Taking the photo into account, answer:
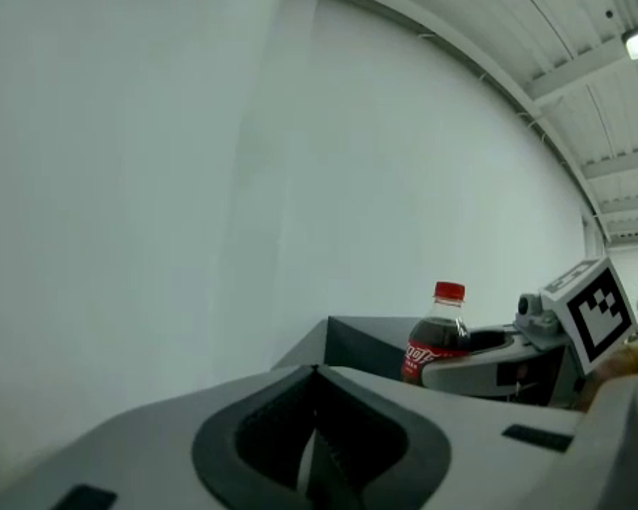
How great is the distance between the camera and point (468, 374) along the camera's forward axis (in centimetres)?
13.6

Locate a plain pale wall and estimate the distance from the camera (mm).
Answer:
(137, 188), 415 mm

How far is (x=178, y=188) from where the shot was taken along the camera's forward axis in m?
0.45

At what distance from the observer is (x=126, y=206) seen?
40.3 centimetres

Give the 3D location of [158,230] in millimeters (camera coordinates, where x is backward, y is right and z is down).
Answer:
(-429, -379, -62)

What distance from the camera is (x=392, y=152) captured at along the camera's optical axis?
29.94 inches

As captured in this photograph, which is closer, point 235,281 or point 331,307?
point 235,281

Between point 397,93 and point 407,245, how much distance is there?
0.70 m

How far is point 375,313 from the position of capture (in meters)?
0.69

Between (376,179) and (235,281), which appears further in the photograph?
(376,179)

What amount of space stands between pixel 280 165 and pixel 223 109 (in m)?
0.23

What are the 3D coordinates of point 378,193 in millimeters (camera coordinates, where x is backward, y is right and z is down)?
(-723, 207, -215)

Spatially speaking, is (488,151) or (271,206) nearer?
(271,206)

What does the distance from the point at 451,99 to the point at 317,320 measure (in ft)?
4.45

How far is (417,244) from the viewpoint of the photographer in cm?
76.4

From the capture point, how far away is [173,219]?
44.4 cm

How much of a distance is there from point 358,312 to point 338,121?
0.66 metres

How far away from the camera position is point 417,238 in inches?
30.14
